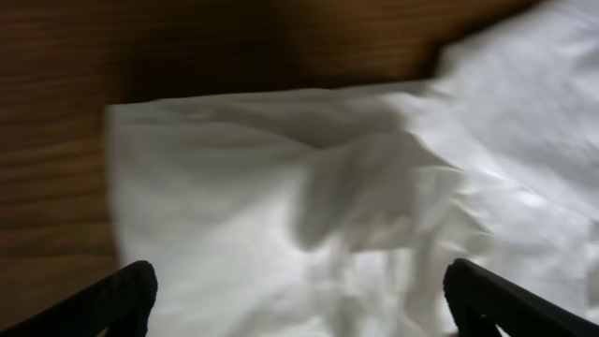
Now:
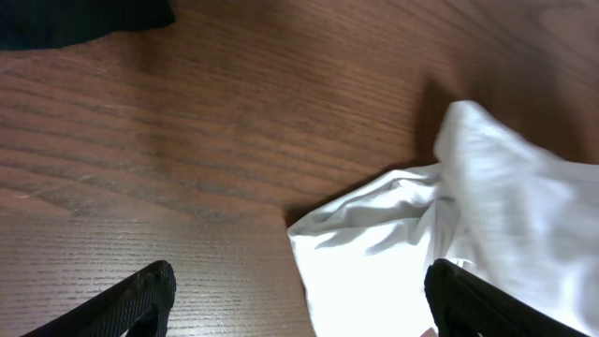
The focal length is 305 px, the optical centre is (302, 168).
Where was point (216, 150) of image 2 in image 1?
[91, 169]
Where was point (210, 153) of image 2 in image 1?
[84, 176]
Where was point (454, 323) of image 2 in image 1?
on the gripper
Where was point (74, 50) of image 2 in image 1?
out of view
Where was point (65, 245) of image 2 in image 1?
out of view
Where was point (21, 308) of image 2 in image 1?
out of view
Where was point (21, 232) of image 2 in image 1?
out of view
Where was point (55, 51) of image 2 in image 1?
out of view
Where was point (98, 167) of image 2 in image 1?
out of view
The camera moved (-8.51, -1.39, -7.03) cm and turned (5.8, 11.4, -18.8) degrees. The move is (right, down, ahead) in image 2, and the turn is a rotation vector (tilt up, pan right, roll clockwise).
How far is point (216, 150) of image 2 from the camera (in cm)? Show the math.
Match in image 1: (91, 169)
Lens distortion: small
With the camera's turn undone = (91, 169) rotated by (-5.8, -11.4, 18.8) degrees = (-3, 111)
Disparity in x = -3 - 216 = -219 px
Pixels from centre = -3 - 302 = -305 px
Depth = (focal length * move right - pixels from centre * move ahead) / disparity = (305 * (-8.51) - (-305) * (-7.03)) / (-219) = (-2595.55 - 2144.15) / (-219) = -4739.7 / (-219) = 21.6 cm
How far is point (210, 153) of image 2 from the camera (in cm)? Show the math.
Match in image 1: (84, 176)
Lens distortion: small
With the camera's turn undone = (84, 176) rotated by (-5.8, -11.4, 18.8) degrees = (-16, 116)
Disparity in x = -16 - 210 = -226 px
Pixels from centre = -16 - 302 = -318 px
Depth = (focal length * move right - pixels from centre * move ahead) / disparity = (305 * (-8.51) - (-318) * (-7.03)) / (-226) = (-2595.55 - 2235.54) / (-226) = -4831.09 / (-226) = 21.4 cm
